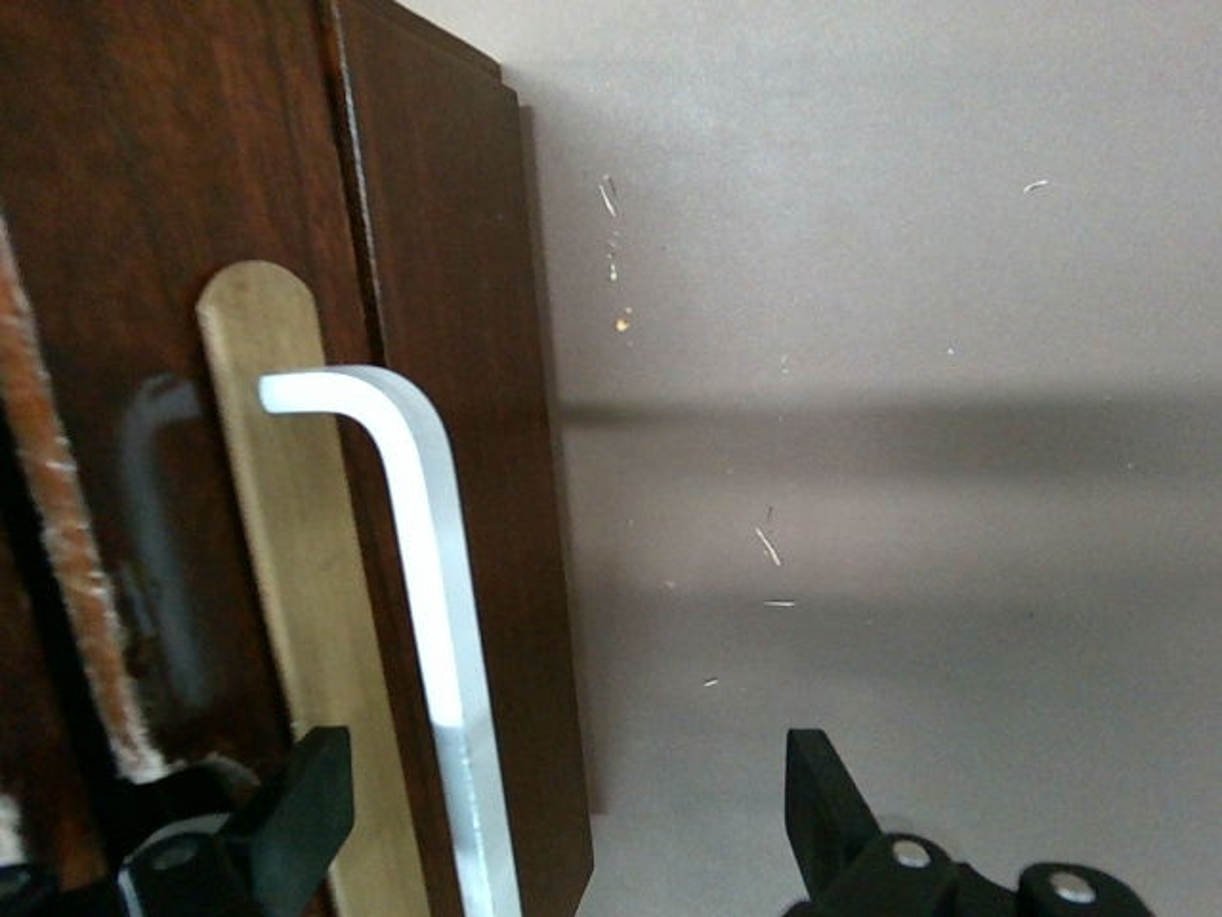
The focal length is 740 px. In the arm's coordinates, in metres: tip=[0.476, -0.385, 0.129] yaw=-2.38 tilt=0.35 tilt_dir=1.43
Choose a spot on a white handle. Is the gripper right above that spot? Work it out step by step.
White handle: pixel (379, 400)
Where the gripper would land: (687, 523)
Gap right in the image ≈ -0.030 m
Gap up in the image ≈ 0.080 m
Image right, in the arm's axes = (cos(yaw), sin(yaw)) = (cos(-2.38), sin(-2.38)) = (-0.724, -0.690)
Image up, in the arm's axes = (-sin(yaw), cos(yaw)) = (0.690, -0.724)
Move = gap right × image right + gap up × image up = -0.030 × (-0.724, -0.690) + 0.080 × (0.690, -0.724) = (0.077, -0.037) m
Target = tip + move = (0.476, -0.385) + (0.077, -0.037) = (0.553, -0.422) m
Distance to move = √(0.077² + (-0.037)²) = 0.085 m
Lined up (within 0.02 m)? 0.085 ≥ 0.02, so no
